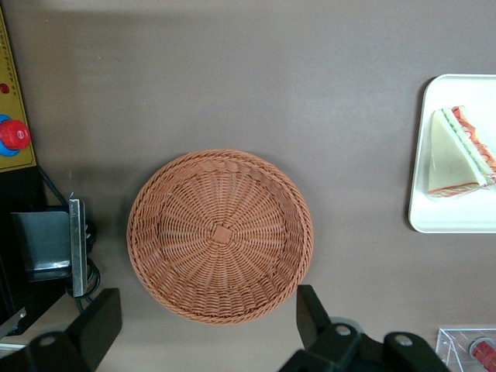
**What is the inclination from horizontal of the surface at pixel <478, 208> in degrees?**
0°

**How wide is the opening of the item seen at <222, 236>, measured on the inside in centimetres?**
27 cm

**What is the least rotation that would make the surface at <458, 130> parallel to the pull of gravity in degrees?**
40°

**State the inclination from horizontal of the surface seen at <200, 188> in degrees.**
3°

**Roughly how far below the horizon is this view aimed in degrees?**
78°

